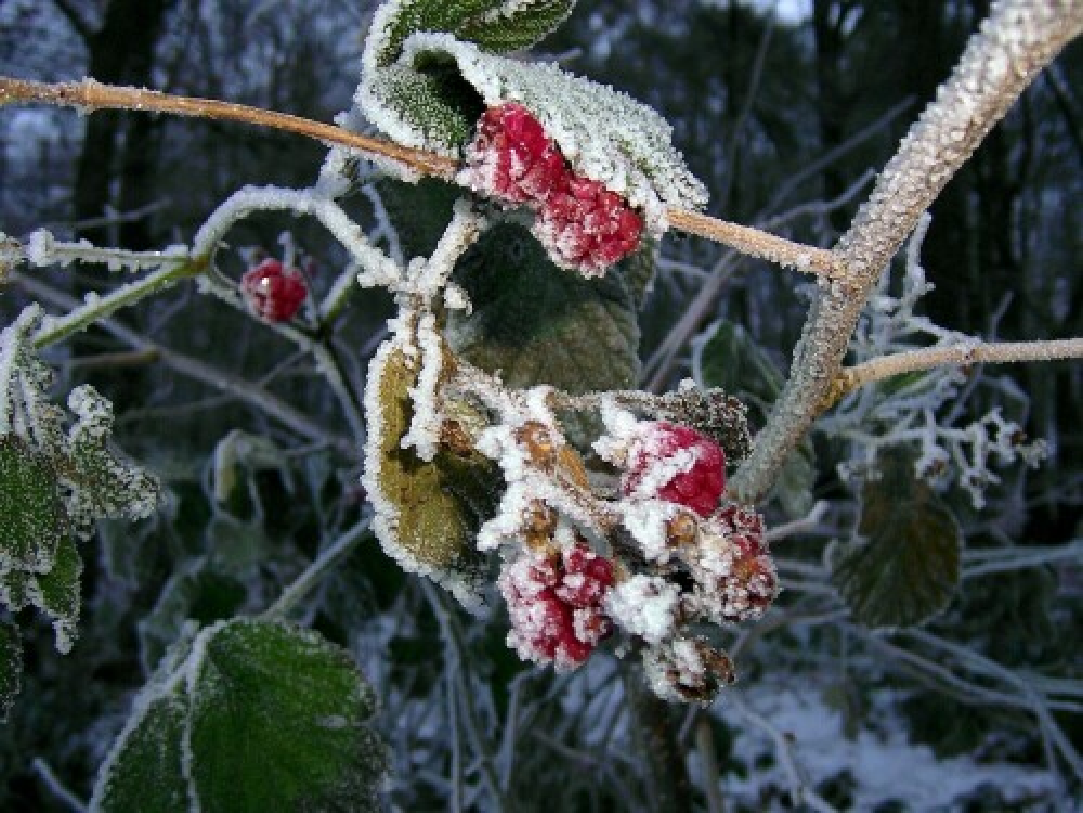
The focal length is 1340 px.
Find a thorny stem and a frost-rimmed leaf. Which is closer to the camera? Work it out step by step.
Thorny stem: at (115, 302), depth ~ 20.5 cm
Frost-rimmed leaf: at (546, 94), depth ~ 16.3 cm
Depths: 16.3 < 20.5
Answer: frost-rimmed leaf
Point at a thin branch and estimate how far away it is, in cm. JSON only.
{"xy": [759, 243], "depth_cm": 15.5}
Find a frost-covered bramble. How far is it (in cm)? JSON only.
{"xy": [551, 191], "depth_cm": 16.7}
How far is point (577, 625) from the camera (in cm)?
16.4
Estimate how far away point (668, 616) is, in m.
0.15
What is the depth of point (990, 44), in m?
0.13
